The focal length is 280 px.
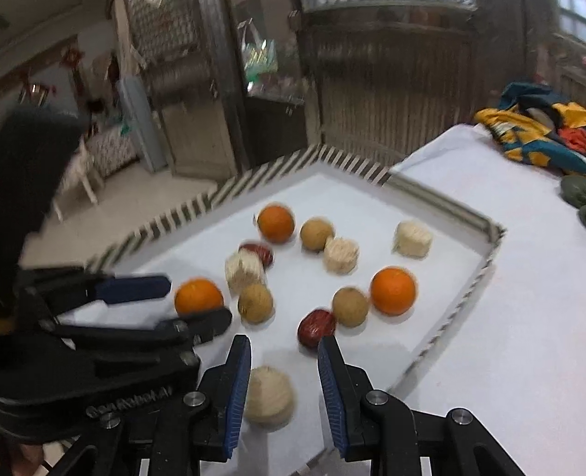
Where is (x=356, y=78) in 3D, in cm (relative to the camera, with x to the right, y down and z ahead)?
(21.8, -54.9, 84.2)

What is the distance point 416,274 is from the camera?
0.204 m

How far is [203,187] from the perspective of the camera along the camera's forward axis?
6.948 feet

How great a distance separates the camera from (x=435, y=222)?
0.791 ft

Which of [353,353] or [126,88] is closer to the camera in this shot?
[353,353]

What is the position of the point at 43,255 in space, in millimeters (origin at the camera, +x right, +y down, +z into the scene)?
(-2149, 67, 1750)

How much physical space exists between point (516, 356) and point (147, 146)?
2.809 m

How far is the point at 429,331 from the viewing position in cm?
16.5

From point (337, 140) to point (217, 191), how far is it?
36.83 inches

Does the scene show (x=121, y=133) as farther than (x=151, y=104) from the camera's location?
Yes

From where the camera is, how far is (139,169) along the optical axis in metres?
2.704

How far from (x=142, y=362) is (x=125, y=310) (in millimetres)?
148

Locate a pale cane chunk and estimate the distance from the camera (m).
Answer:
[269, 396], 0.124 m

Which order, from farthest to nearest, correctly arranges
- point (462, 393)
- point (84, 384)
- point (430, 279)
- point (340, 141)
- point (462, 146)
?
point (340, 141) → point (462, 146) → point (430, 279) → point (462, 393) → point (84, 384)

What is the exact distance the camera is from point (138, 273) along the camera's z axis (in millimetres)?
234

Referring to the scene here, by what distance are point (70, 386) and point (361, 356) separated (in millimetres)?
151

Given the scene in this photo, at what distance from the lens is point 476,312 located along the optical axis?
6.76 inches

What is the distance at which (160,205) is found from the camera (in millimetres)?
2000
